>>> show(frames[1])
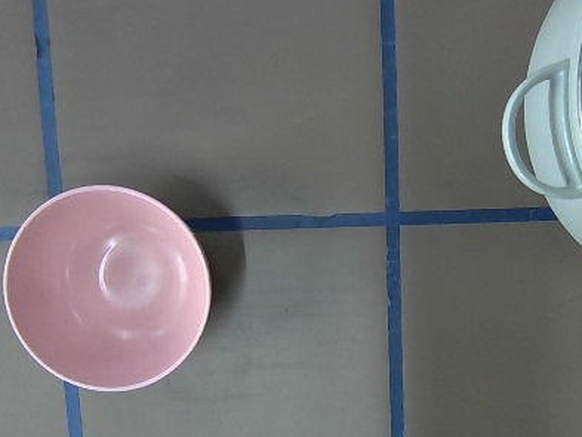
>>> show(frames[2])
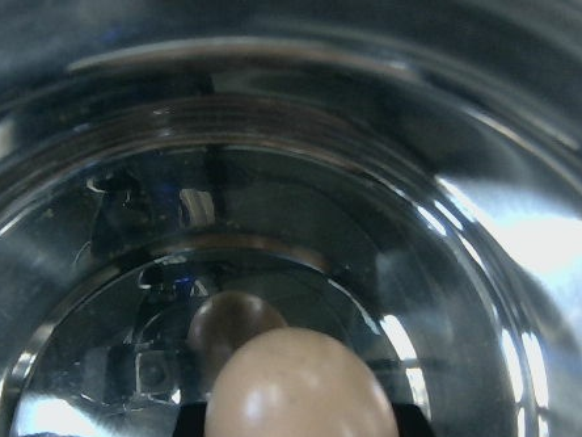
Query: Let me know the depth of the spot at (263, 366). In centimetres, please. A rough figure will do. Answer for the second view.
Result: 14 cm.
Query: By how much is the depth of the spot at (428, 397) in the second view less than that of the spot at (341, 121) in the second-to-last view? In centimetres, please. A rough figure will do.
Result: 28 cm.
